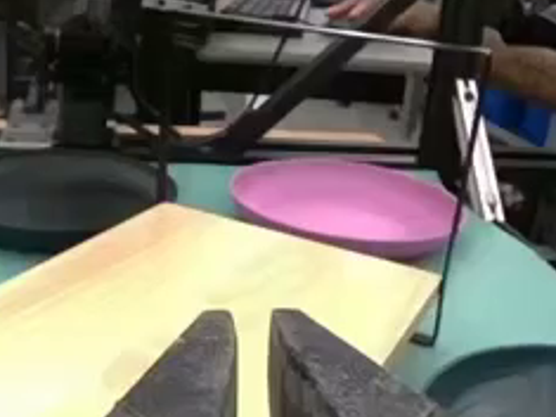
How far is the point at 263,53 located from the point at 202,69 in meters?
0.09

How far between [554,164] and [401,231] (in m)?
0.29

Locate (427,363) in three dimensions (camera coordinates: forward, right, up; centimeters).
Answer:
(44.5, 8.2, -8.8)

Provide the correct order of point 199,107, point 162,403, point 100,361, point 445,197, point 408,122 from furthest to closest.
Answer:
point 199,107 > point 408,122 > point 445,197 > point 100,361 > point 162,403

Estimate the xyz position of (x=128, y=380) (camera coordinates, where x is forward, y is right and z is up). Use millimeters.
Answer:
(320, -64, -73)

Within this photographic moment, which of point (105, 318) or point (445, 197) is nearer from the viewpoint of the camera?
point (105, 318)

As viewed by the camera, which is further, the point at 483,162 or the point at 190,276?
the point at 483,162

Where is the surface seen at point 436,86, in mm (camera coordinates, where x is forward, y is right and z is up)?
(796, 156, 122)

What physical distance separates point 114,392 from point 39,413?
0.03m

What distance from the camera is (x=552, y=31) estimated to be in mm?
736

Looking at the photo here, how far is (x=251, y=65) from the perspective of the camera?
103.2 centimetres

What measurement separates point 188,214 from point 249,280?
0.347 feet

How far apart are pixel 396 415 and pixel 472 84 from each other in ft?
2.40

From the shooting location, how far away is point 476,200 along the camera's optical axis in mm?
723

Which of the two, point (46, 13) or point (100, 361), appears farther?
point (46, 13)

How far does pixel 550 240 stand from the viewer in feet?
2.78

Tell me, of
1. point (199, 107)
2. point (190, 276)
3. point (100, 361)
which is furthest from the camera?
point (199, 107)

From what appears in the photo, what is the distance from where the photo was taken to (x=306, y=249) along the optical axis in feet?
1.55

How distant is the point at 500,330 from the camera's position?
19.48 inches

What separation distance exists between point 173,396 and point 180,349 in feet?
0.05

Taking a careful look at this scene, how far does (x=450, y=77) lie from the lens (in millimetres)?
783

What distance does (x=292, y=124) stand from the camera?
912mm

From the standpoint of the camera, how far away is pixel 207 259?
451 millimetres
